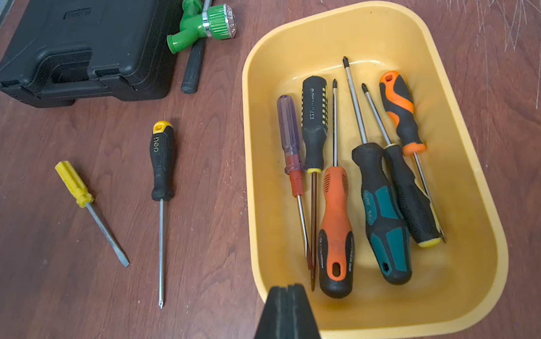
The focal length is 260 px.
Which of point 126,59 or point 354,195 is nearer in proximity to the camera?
point 354,195

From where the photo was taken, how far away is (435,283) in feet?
0.66

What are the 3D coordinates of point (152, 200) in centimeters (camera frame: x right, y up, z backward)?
(-13.4, -3.2, -31.4)

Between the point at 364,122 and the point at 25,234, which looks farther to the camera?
the point at 25,234

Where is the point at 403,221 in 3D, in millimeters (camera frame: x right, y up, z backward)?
(106, -38, -201)

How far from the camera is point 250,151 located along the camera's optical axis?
0.716 feet

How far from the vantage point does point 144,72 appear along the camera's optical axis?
1.022ft

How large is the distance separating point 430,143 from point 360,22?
4.86 inches

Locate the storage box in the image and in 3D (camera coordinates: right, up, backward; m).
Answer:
(371, 28), at (0.098, 0.127, -0.239)

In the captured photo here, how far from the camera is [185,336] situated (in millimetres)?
263

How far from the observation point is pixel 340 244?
0.691 ft

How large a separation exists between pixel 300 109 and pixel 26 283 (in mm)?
367

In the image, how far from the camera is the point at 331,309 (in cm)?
20.6

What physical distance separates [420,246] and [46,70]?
1.581 feet

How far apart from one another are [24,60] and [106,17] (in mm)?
124

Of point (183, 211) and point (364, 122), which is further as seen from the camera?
point (183, 211)

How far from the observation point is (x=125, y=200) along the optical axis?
0.33 m

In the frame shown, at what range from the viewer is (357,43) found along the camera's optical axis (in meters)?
0.26
